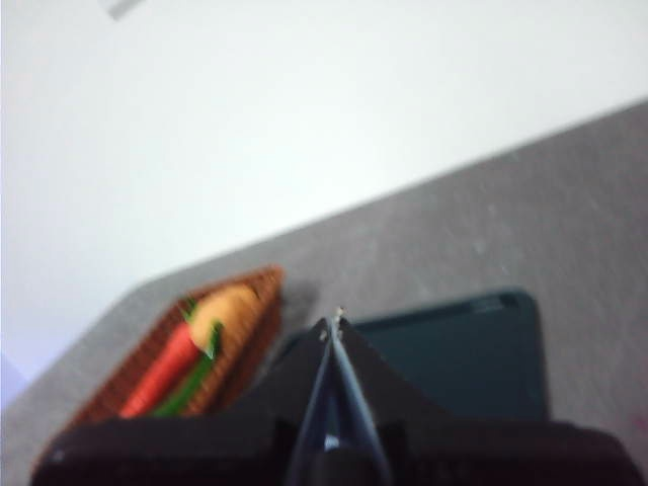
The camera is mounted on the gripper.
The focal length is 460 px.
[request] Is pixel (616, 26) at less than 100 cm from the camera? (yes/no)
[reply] Yes
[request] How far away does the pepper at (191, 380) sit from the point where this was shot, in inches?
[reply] Approximately 19.9 in
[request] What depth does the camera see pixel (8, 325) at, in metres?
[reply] Approximately 1.201 m
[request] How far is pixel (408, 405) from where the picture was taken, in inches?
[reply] Approximately 3.3 in
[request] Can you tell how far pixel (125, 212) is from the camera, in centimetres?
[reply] Approximately 94.6 cm
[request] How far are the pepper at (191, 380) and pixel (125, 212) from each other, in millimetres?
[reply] Approximately 560 mm
